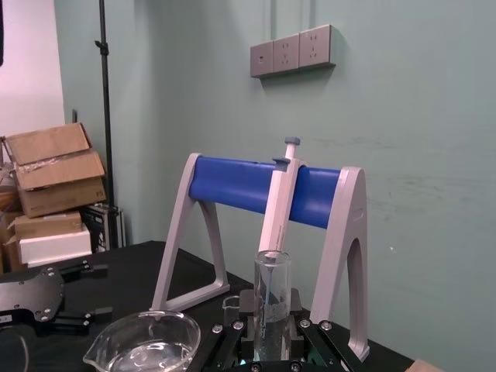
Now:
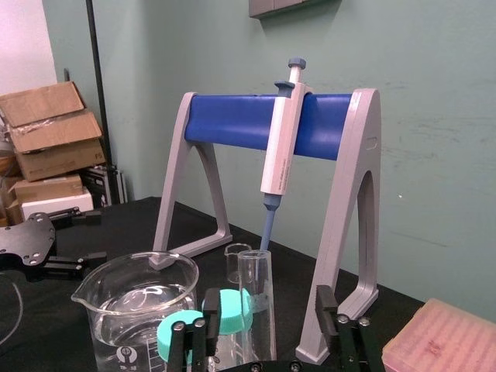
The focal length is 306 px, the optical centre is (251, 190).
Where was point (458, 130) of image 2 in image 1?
[442, 189]
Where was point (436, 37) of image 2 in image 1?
[418, 106]
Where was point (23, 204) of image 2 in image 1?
[21, 241]
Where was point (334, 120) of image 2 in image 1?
[324, 192]
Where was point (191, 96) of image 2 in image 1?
[196, 157]
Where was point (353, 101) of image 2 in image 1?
[341, 178]
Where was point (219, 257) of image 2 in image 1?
[217, 308]
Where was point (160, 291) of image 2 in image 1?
[162, 347]
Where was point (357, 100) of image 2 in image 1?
[345, 177]
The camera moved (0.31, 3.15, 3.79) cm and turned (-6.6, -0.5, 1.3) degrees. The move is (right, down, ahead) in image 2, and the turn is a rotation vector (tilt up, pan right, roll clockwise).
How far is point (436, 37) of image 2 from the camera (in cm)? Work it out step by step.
In image 1: (418, 106)
Lens distortion: small
Without the rotation = (418, 106) rotated by (6.6, 0.5, -1.3) degrees = (426, 62)
Shift in y = 62 - 37 = 25 px
Pixels from centre = 62 - 190 = -128 px
Depth = (focal length * move down - pixels from centre * move ahead) / shift = (306 * 3.15 - (-128) * 3.79) / 25 = (963.9 - (-485.12)) / 25 = 1449.02 / 25 = 58.0 cm
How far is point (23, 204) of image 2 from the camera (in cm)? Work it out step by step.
In image 1: (21, 241)
Lens distortion: small
Without the rotation = (21, 241) rotated by (6.6, 0.5, -1.3) degrees = (29, 210)
Shift in x = 29 - 23 = 6 px, too small to triangulate
Depth ≈ 148.9 cm
